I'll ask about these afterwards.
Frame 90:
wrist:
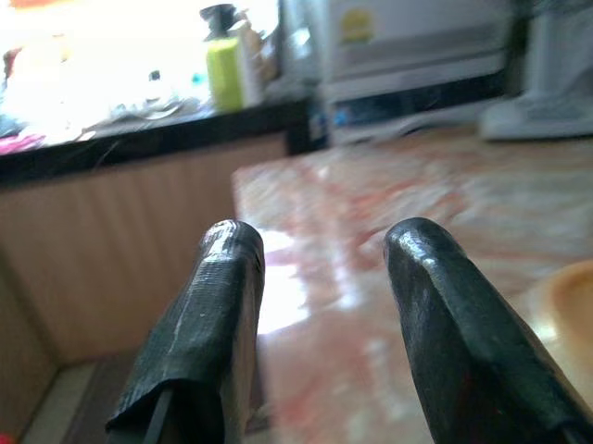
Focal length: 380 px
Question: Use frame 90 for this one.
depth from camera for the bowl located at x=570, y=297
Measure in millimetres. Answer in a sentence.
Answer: Along the camera's viewing axis, the bowl located at x=570, y=297 is 235 mm out.

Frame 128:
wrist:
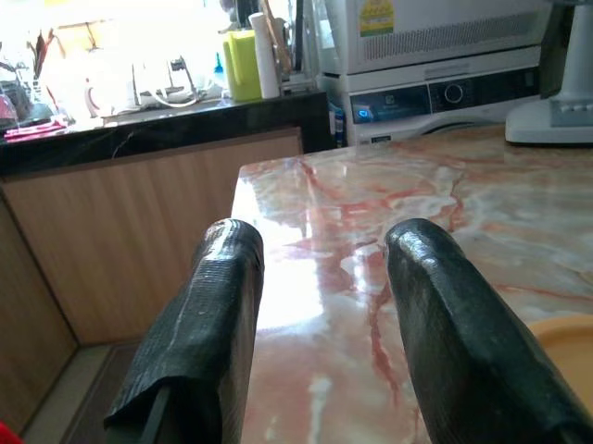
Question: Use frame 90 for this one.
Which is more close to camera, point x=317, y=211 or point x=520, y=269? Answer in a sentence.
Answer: Checking point x=317, y=211 against point x=520, y=269, the one with less depth is point x=520, y=269.

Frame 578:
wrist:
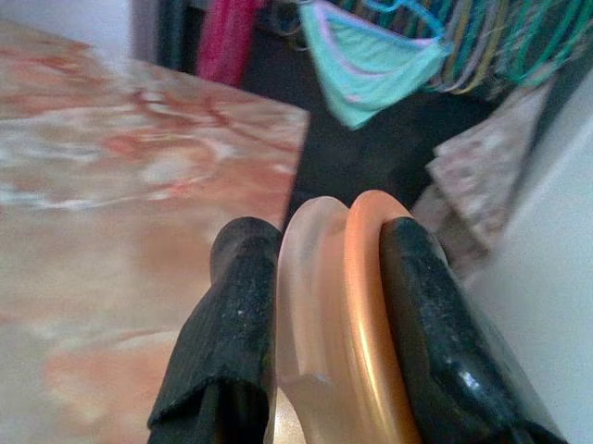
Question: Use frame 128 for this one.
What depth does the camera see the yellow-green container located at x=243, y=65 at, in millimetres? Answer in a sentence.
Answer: The yellow-green container located at x=243, y=65 has a depth from the camera of 1125 mm.

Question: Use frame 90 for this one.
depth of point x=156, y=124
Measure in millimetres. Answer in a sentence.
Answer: The distance from the camera to point x=156, y=124 is 1114 mm.

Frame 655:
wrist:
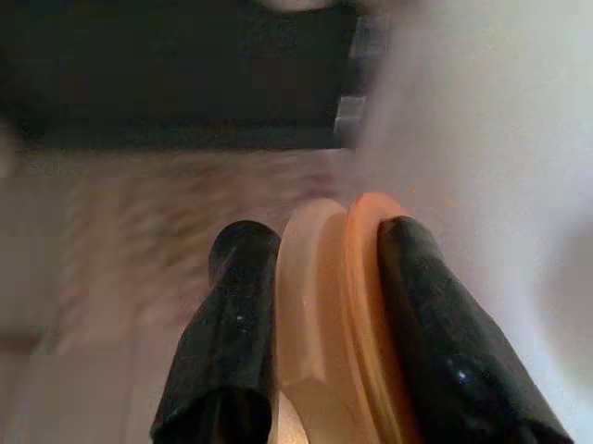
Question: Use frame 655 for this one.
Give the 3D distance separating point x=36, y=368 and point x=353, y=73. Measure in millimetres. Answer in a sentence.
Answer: In the real scene, point x=36, y=368 and point x=353, y=73 are separated by 937 mm, point to point.

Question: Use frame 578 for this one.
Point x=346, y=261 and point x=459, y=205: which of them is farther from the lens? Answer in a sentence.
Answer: Of point x=346, y=261 and point x=459, y=205, the more distant from the viewpoint is point x=459, y=205.

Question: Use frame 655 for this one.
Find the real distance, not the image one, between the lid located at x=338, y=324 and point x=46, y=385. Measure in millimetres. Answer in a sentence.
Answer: In the real scene, the lid located at x=338, y=324 and point x=46, y=385 are separated by 958 mm, point to point.

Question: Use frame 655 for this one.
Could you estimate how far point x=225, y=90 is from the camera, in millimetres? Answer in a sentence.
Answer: The depth of point x=225, y=90 is 871 mm.

